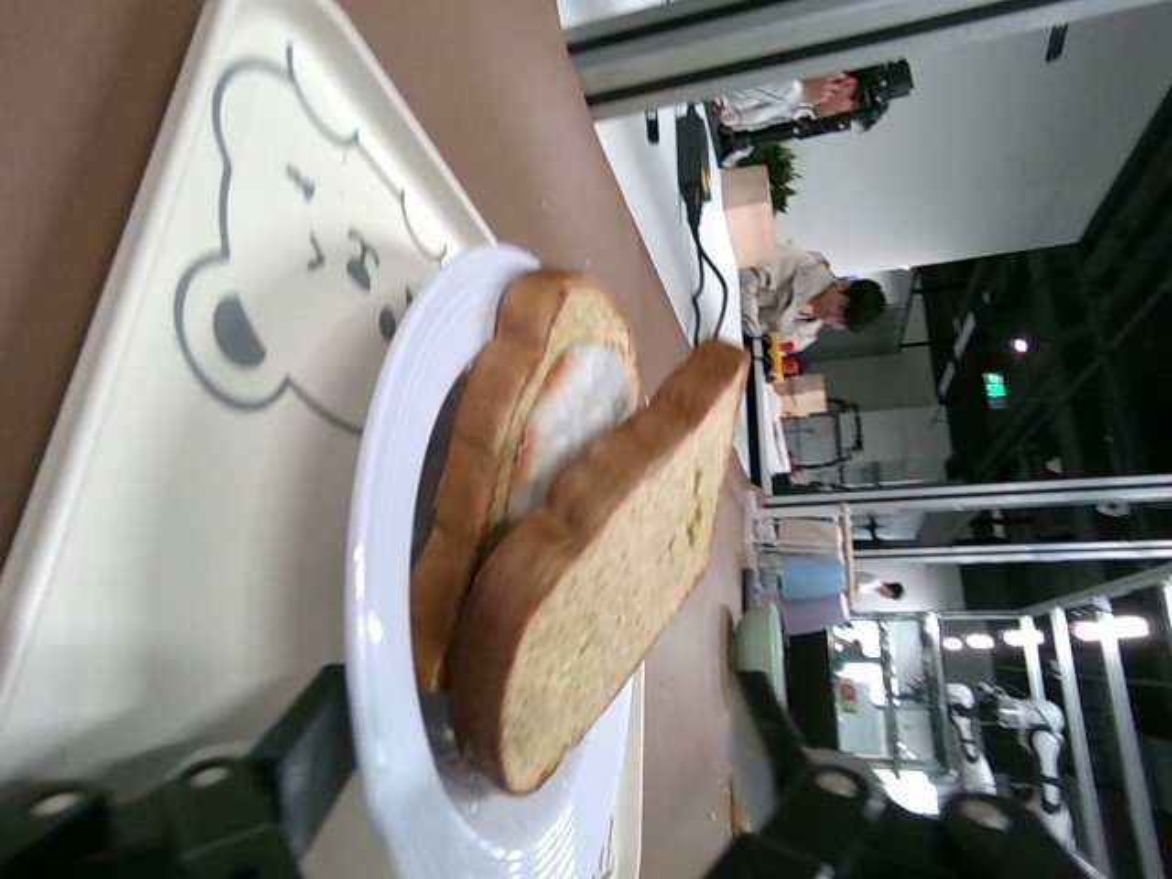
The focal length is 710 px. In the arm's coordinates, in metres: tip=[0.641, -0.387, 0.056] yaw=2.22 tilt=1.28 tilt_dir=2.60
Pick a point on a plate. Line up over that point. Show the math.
Plate: pixel (445, 823)
Where the gripper would land: (415, 714)
Error right in the image ≈ -0.001 m
Error up in the image ≈ -0.023 m
Image right, in the arm's axes = (cos(yaw), sin(yaw)) = (cos(2.22), sin(2.22)) = (-0.605, 0.797)
Image up, in the arm's axes = (-sin(yaw), cos(yaw)) = (-0.797, -0.605)
Move = error right × image right + error up × image up = -0.001 × (-0.605, 0.797) + (-0.023) × (-0.797, -0.605) = (0.019, 0.013) m
Goal = tip + move = (0.641, -0.387) + (0.019, 0.013) = (0.660, -0.374) m
Length of the move = √(0.019² + 0.013²) = 0.023 m
Lined up to begin with (within 0.02 m)? 0.023 ≥ 0.02, so no
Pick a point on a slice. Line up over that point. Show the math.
Slice: pixel (592, 575)
Where the gripper would land: (415, 714)
Error right in the image ≈ 0.029 m
Error up in the image ≈ 0.035 m
Image right, in the arm's axes = (cos(yaw), sin(yaw)) = (cos(2.22), sin(2.22)) = (-0.605, 0.797)
Image up, in the arm's axes = (-sin(yaw), cos(yaw)) = (-0.797, -0.605)
Move = error right × image right + error up × image up = 0.029 × (-0.605, 0.797) + 0.035 × (-0.797, -0.605) = (-0.045, 0.002) m
Goal = tip + move = (0.641, -0.387) + (-0.045, 0.002) = (0.596, -0.385) m
Length of the move = √((-0.045)² + 0.002²) = 0.045 m
Lined up to begin with (within 0.02 m)? 0.045 ≥ 0.02, so no
